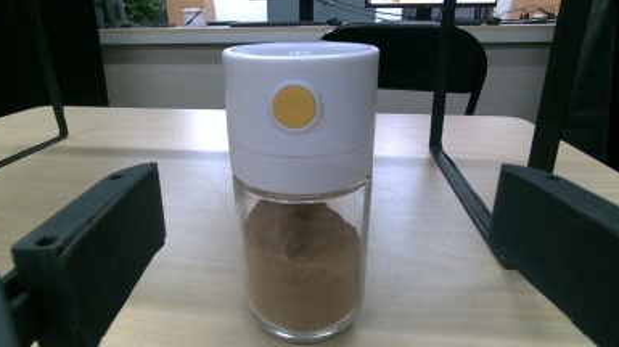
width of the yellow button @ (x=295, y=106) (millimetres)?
about 14 mm
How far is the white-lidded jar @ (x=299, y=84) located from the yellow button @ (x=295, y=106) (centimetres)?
about 0.7 cm
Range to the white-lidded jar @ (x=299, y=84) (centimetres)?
about 11.0 cm
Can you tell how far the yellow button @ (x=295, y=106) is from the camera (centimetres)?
about 11.2 cm
